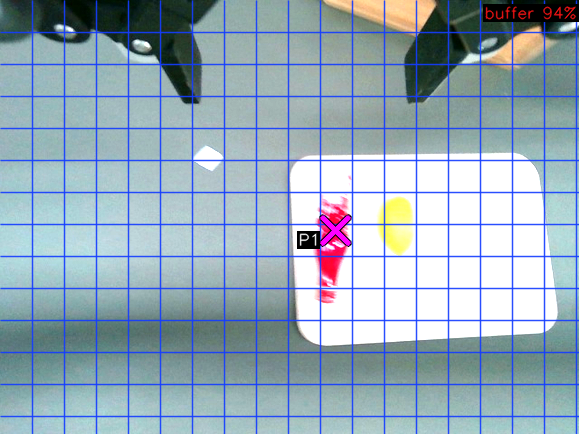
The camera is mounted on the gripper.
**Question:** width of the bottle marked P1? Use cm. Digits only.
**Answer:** 4.8

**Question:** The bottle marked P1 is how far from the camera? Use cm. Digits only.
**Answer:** 47.5

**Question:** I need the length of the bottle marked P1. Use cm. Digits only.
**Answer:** 19.7

